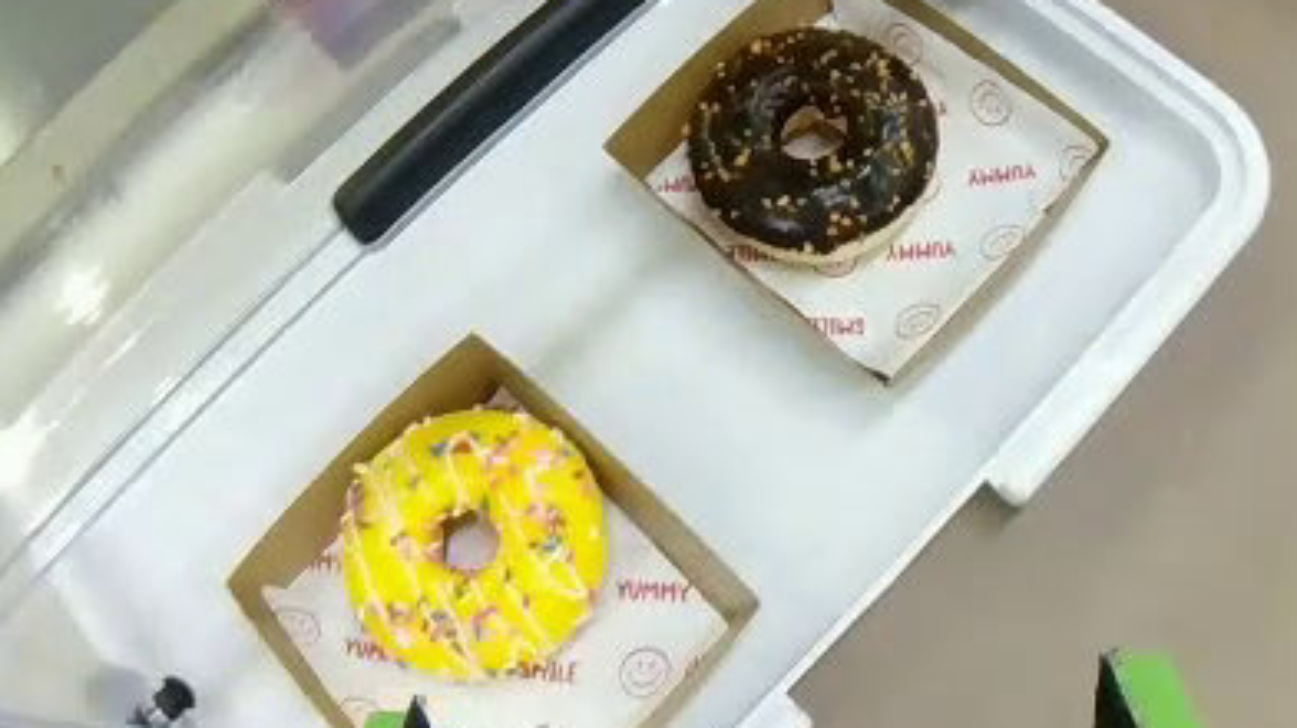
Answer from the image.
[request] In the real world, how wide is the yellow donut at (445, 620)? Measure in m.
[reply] 0.090 m
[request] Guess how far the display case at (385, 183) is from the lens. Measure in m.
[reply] 0.257 m
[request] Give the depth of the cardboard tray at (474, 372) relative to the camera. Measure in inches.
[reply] 16.7 in
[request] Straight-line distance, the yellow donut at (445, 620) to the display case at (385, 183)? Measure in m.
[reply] 0.178 m
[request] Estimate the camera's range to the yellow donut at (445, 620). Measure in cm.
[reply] 38.1 cm
